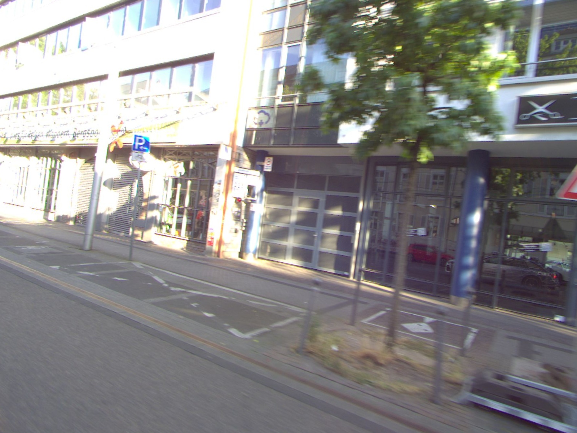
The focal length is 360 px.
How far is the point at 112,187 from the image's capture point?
54.1 feet

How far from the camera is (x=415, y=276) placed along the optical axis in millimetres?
9406

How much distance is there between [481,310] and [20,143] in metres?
23.7

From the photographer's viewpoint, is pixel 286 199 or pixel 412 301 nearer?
pixel 412 301

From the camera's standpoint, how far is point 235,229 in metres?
12.0

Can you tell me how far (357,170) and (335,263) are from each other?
2829 millimetres

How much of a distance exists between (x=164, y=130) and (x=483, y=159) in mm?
10621

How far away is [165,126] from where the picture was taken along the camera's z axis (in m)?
13.4

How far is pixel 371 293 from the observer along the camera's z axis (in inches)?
336

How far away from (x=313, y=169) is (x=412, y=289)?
4.70 metres

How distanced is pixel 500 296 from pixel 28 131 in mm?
23214

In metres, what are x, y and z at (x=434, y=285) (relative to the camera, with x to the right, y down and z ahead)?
(3.79, 1.71, 8.95)

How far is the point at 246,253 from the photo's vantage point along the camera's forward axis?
11980mm

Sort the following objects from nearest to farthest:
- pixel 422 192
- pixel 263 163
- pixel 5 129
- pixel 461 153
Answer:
1. pixel 461 153
2. pixel 422 192
3. pixel 263 163
4. pixel 5 129

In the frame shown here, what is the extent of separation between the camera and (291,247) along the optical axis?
11.9 meters

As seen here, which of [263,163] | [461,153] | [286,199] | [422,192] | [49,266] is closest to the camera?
[461,153]

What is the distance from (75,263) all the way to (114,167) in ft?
29.3

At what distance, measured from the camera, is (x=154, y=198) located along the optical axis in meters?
14.4

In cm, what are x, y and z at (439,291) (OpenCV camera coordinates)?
(396, 189, 908)

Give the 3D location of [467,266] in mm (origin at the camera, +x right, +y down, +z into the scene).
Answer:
(4189, 1121, 8046)

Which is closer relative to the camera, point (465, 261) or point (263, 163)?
point (465, 261)

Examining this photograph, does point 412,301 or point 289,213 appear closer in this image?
point 412,301

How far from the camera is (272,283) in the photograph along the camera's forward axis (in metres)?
8.72
